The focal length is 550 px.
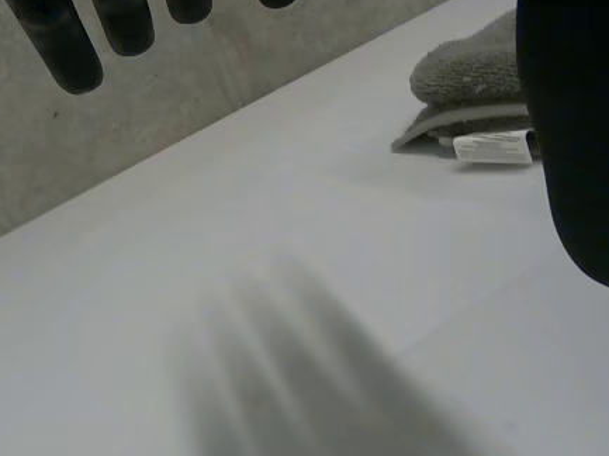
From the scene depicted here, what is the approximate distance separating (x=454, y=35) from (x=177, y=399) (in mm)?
518

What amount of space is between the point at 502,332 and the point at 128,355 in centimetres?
21.4

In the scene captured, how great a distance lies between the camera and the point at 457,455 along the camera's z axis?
195mm

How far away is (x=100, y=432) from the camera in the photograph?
27.9 cm

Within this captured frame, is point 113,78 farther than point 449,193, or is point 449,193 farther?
point 113,78

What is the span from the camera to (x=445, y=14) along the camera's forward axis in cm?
73.3

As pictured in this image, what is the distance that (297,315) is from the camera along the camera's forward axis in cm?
29.8

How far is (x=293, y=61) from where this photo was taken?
2.446 ft

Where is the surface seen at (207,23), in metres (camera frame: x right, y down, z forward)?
(-0.122, -0.258, 0.686)

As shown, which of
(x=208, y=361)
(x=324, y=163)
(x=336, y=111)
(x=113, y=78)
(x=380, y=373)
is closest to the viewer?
(x=380, y=373)

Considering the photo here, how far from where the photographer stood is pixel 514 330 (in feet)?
0.766

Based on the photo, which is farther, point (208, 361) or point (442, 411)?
point (208, 361)

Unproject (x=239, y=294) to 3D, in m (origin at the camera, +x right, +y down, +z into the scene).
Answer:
(-0.040, 0.041, 0.339)

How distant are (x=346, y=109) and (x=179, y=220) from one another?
7.96 inches

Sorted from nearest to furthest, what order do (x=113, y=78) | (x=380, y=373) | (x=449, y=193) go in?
(x=380, y=373)
(x=449, y=193)
(x=113, y=78)

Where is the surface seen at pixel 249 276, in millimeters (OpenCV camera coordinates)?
(-35, 31, 352)

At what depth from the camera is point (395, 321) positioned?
266mm

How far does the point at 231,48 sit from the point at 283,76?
0.266 ft

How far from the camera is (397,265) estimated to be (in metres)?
0.302

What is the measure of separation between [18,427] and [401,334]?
0.730 feet

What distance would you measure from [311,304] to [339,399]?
7.2 cm

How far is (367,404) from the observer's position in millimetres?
230
